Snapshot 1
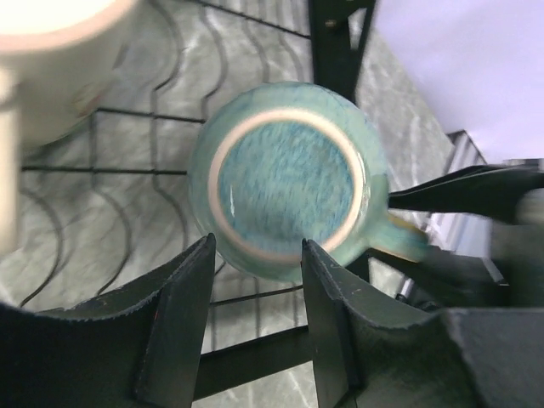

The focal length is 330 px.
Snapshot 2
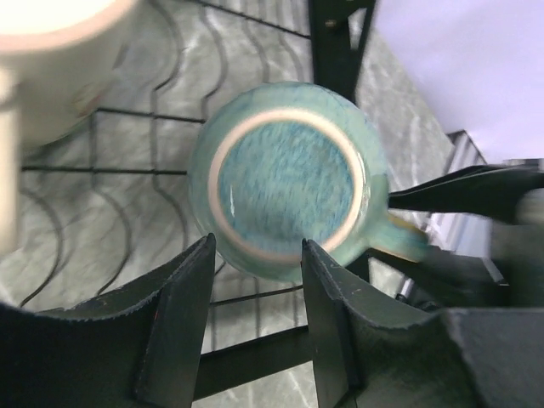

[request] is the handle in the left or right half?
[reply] right
